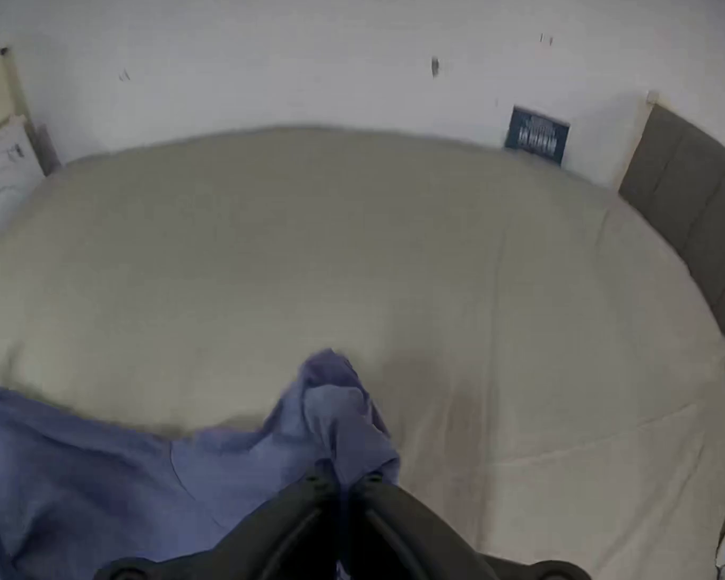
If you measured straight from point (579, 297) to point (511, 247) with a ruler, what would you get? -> About 4.5 inches apart.
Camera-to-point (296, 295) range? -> The camera is 12.3 inches from point (296, 295).
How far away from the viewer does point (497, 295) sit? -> Approximately 12.6 inches.
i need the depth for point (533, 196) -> Roughly 20.1 inches.
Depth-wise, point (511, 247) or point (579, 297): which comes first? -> Going with point (579, 297).
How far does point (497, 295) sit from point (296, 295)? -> The distance is about 8.7 inches.
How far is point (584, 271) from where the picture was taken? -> I'd say 14.1 inches.
